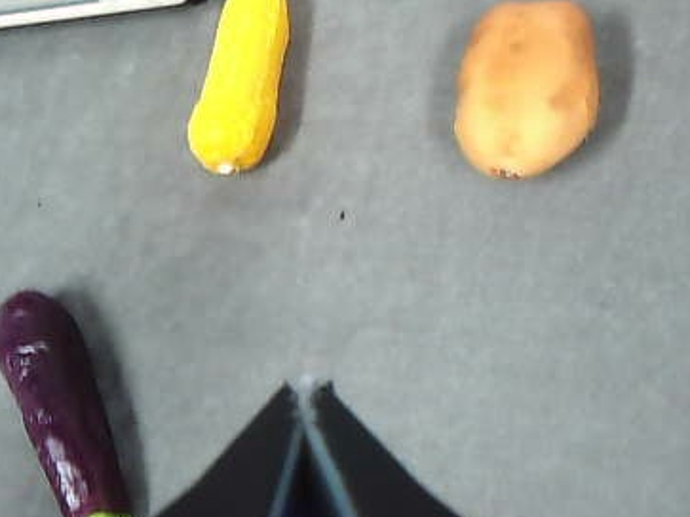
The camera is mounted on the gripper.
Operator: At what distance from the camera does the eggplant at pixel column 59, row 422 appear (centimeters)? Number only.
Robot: 43.3
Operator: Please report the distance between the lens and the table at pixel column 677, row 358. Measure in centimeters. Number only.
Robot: 36.8
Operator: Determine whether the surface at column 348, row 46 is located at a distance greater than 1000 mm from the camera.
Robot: no
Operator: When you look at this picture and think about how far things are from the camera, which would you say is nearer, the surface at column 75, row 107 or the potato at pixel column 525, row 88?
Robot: potato at pixel column 525, row 88
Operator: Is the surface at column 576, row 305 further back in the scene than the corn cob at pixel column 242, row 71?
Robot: no
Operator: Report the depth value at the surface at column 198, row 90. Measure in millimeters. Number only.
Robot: 529
